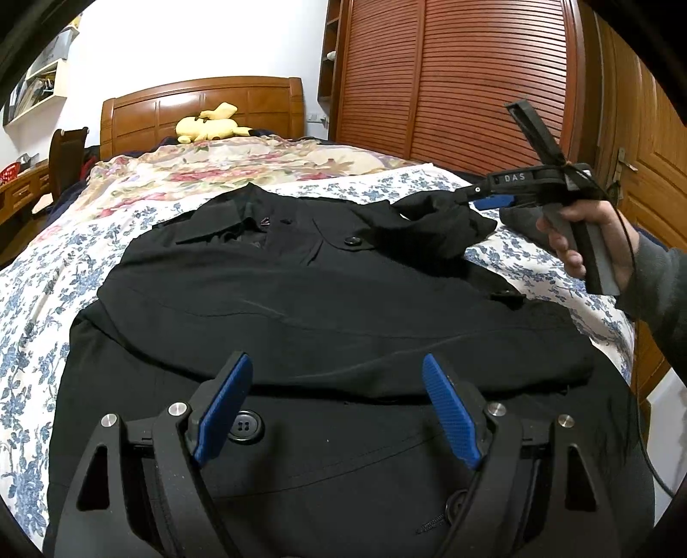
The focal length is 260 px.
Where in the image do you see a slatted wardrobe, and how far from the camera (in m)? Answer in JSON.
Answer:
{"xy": [451, 77], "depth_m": 0.692}

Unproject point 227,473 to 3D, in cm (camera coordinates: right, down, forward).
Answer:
(-5.6, 9.5, 10.5)

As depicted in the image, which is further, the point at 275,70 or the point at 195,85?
the point at 275,70

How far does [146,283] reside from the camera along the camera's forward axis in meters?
0.22

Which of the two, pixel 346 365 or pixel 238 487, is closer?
pixel 238 487

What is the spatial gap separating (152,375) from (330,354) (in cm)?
13.1

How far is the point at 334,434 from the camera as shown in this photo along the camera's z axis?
13.0 cm

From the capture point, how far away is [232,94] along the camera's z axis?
1256 millimetres

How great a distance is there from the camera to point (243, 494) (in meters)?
0.10

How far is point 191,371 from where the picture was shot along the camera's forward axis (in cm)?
15.6

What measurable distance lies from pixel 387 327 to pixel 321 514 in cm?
13.8

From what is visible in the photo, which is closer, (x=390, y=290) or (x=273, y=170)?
(x=390, y=290)

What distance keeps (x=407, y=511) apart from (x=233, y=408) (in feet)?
0.32

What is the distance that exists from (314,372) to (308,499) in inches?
3.22

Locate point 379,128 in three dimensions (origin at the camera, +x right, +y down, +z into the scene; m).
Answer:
(0.215, -0.803, 1.136)

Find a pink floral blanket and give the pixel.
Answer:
(223,168)

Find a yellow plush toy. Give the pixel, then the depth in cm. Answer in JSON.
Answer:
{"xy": [211, 125], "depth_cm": 117.6}

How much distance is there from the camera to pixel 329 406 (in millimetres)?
146

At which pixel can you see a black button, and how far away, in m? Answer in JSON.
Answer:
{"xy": [244, 426], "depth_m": 0.130}

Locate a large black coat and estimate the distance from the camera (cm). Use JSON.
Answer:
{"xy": [326, 301], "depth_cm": 22.4}

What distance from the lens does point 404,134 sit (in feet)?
3.32

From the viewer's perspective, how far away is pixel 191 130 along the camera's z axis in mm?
1127
